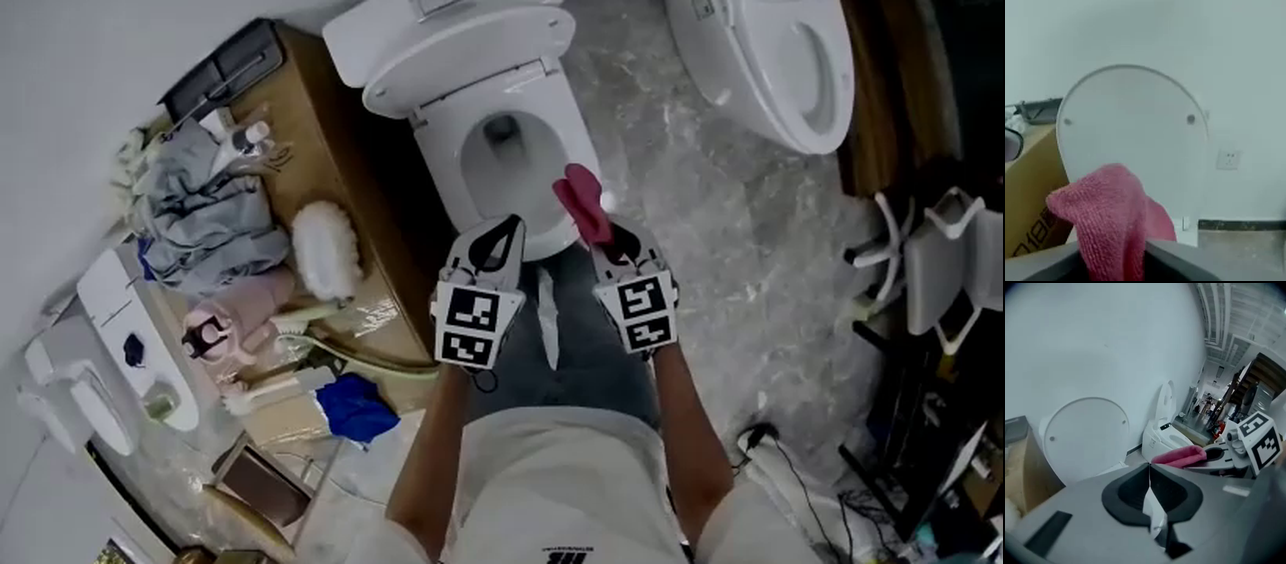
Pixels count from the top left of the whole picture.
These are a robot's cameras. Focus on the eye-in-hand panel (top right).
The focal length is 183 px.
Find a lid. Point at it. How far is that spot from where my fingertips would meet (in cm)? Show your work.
Where the fingertips would meet: pixel (1108, 234), depth ≈ 10.7 cm
Lid: pixel (1128, 135), depth ≈ 40.3 cm
Ahead = object depth − fingertip depth = 40.3 − 10.7 = 29.6 cm
Right of the fingertips ≈ 2.6 cm
Down from the fingertips ≈ -8.0 cm
Total distance = √(ahead² + right² + down²) = √(29.6² + 2.6² + (-8.0)²) = 30.8 cm
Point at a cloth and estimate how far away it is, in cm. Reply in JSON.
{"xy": [1112, 254], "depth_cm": 7.2}
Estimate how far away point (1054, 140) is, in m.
0.61
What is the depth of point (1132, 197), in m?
0.09
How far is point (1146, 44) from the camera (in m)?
0.50
